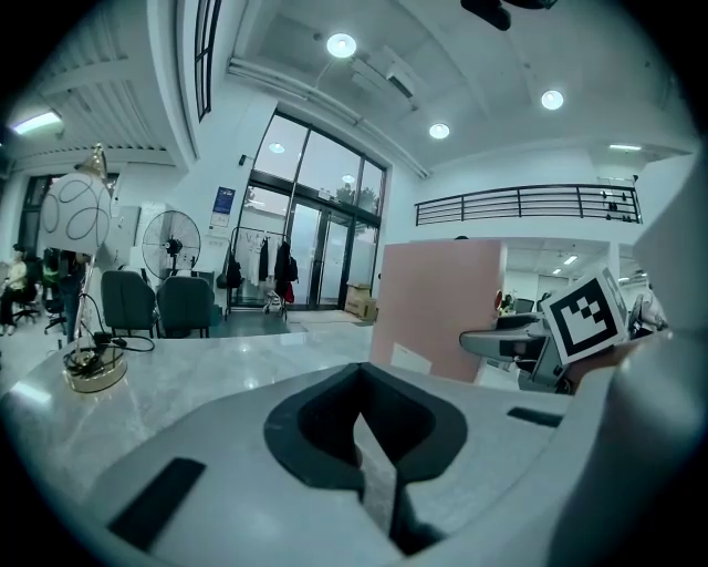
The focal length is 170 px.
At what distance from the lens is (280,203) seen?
3.062 meters

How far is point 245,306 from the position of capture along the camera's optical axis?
2.816m

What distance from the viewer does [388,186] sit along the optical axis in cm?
451.1

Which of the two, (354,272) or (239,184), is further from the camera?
(354,272)

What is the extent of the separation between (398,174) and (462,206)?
84.71 inches

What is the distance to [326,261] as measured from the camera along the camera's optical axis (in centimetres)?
388.6

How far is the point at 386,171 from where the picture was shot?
15.203 feet

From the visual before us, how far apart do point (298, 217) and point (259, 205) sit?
82.8cm

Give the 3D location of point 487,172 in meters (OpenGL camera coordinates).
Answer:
(3.665, 3.036, -3.438)

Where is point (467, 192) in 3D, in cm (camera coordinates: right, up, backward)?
(316.7, 252.5, -389.2)

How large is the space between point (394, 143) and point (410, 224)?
8.123 feet

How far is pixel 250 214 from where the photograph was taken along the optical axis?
8.985 feet

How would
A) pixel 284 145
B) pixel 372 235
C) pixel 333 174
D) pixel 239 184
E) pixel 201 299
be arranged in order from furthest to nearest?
pixel 372 235 > pixel 333 174 > pixel 284 145 > pixel 239 184 > pixel 201 299

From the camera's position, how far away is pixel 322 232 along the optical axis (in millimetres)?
3724

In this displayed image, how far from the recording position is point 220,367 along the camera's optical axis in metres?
0.288

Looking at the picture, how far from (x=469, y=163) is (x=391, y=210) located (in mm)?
2919

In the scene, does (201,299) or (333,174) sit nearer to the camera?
(201,299)
